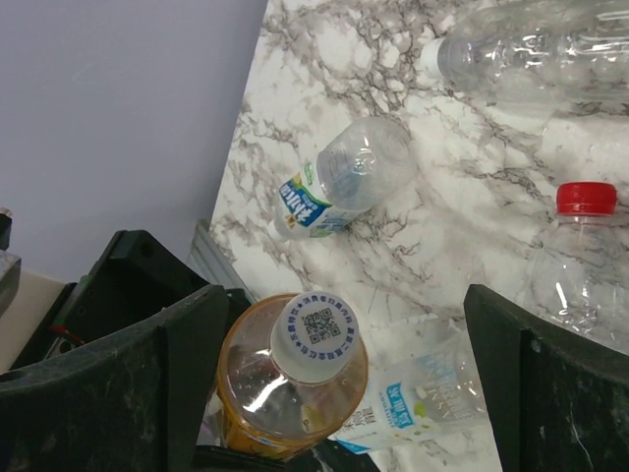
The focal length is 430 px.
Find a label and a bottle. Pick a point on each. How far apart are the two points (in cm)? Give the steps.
Label: pixel (314, 218), depth: about 41.1 cm
Bottle: pixel (364, 166), depth: about 35.7 cm
Gap across the image: about 6.2 cm
Depth gap = 41.1 - 35.7 = 5.4 cm
Straight-line distance = sqrt(gap across the image^2 + depth gap^2) = sqrt(6.2^2 + 5.4^2) = 8.2 cm
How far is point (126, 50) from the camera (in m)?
0.57
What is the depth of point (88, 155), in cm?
60.8
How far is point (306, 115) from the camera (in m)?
0.53
